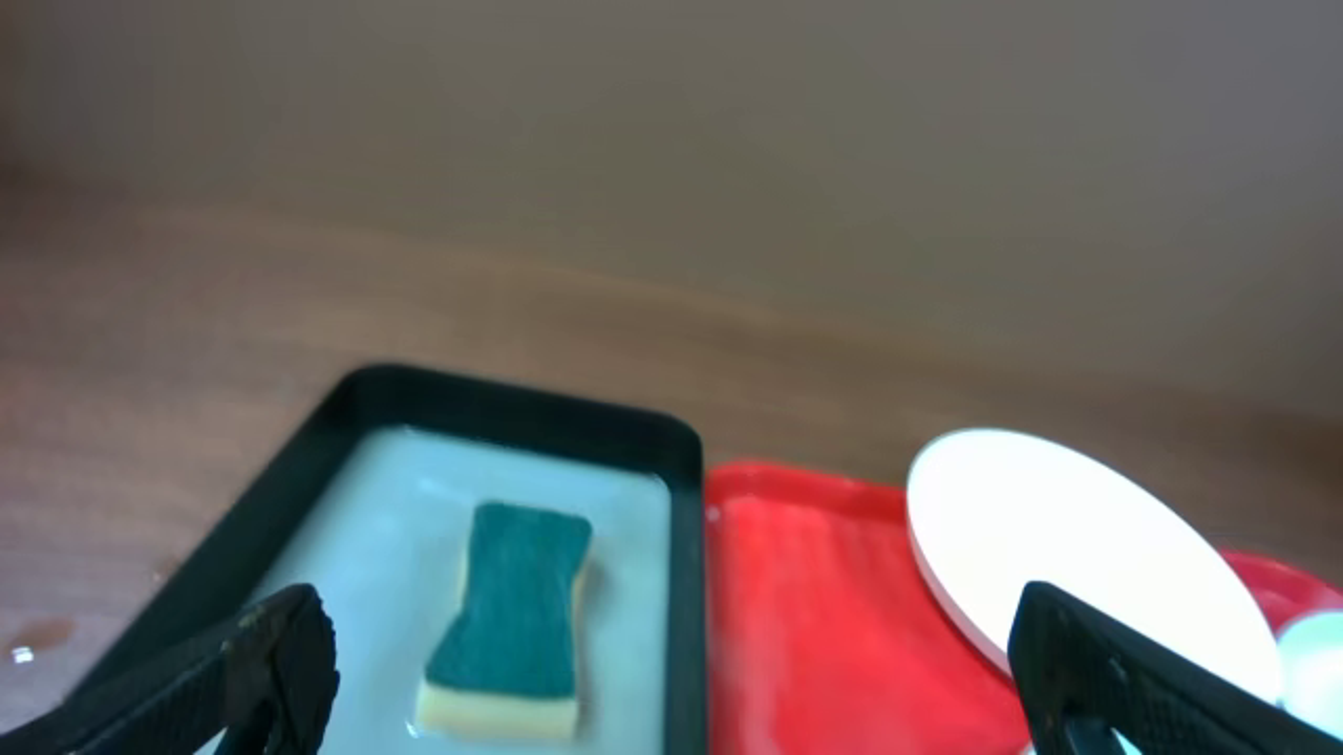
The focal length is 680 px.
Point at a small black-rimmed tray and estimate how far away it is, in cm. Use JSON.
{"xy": [422, 443], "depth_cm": 36.8}
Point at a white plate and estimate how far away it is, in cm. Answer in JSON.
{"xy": [1029, 514], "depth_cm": 40.4}
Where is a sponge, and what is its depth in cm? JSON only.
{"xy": [500, 672], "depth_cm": 23.5}
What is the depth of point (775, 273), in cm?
61.6
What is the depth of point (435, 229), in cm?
60.1
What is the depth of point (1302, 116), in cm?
53.9
